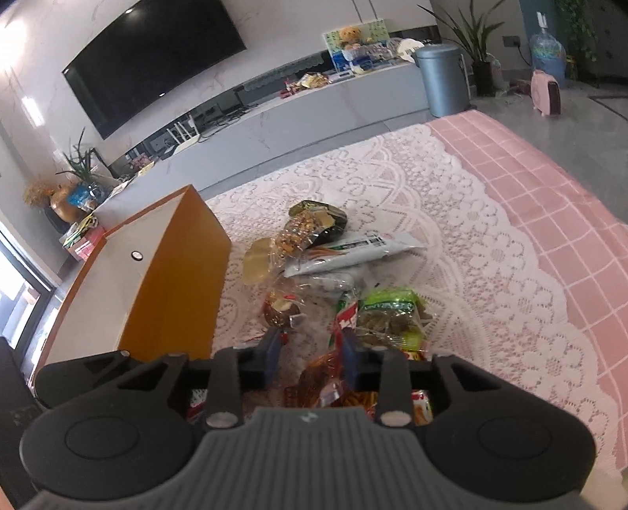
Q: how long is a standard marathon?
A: about 42.2 km
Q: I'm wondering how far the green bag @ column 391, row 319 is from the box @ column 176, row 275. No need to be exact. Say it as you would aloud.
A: Two hundred twenty-seven millimetres
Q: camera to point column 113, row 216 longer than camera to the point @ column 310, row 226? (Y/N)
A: Y
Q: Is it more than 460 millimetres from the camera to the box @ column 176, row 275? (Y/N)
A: N
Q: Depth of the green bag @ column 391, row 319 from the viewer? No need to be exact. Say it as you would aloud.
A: Two hundred eleven millimetres
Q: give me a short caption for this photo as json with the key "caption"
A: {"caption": "a gripper over packaged snacks on a lace tablecloth in a living room"}
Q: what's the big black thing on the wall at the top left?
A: it's a flat-screen tv mounted on the wall.
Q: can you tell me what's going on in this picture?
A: a black gripper is positioned by a pile of wrapped snacks on a table with a lace cloth, with an orange and white box beside it and a living room behind.
